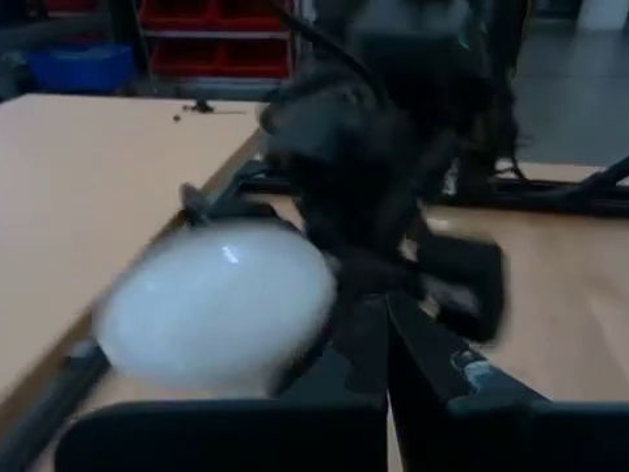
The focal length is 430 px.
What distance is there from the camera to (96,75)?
307.0 cm

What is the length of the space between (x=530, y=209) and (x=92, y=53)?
3.39m

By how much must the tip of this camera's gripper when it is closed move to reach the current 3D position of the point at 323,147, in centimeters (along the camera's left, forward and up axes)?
(1.4, 10.0, 6.3)

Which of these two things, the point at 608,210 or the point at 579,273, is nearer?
the point at 579,273

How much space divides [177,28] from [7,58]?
1161 millimetres

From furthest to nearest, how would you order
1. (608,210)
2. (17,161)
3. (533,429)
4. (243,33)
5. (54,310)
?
(243,33) → (17,161) → (608,210) → (54,310) → (533,429)

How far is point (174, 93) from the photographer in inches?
145.59

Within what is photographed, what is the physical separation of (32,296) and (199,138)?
501 mm

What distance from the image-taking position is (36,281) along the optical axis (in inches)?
21.35

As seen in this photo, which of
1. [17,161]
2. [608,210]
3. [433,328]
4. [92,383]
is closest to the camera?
[433,328]

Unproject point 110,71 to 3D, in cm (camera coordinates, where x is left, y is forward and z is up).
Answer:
(145.1, 314.6, 117.7)

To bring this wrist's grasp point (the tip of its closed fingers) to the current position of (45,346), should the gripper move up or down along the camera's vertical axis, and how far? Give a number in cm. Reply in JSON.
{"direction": "down", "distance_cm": 9.3}

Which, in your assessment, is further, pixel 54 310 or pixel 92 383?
pixel 54 310

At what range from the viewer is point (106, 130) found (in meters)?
1.00

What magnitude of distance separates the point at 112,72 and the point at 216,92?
794 mm

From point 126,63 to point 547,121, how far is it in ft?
10.19

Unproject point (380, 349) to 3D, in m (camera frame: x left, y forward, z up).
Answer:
(-0.012, 0.074, -0.020)

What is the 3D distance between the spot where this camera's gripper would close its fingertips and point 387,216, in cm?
12.4

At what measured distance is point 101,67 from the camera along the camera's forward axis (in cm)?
307.3

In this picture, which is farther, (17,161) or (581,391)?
(17,161)

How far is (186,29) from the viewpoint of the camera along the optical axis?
337.7 cm

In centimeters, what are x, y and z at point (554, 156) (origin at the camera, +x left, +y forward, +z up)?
(-143.5, 241.9, 47.3)

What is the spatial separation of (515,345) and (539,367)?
0.03 meters

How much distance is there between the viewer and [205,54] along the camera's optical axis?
353.8 cm

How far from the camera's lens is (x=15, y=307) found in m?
0.51

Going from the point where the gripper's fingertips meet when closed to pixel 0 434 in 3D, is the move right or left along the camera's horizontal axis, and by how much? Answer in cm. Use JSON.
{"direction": "left", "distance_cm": 28.8}

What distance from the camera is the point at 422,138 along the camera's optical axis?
0.25 m
